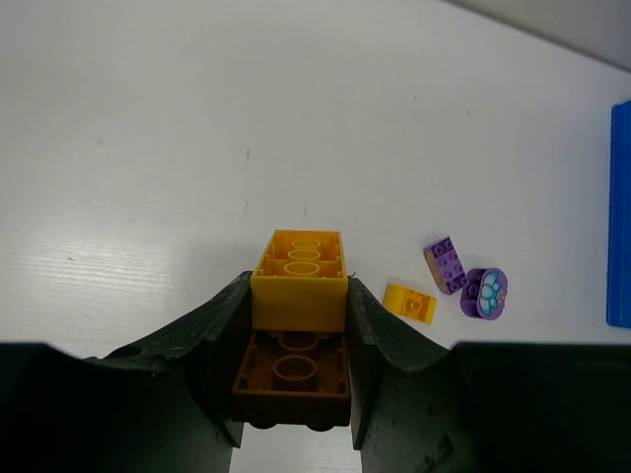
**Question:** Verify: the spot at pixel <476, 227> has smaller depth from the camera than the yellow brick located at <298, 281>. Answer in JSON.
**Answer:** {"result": false}

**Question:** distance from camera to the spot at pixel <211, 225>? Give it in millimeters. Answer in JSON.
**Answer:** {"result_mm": 396}

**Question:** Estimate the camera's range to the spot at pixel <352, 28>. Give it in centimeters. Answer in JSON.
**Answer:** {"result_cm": 46.6}

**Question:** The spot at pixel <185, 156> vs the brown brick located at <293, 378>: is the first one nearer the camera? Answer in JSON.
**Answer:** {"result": false}

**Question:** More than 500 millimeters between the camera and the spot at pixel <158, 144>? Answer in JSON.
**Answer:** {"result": false}

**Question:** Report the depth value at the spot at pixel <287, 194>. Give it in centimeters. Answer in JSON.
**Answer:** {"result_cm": 42.2}

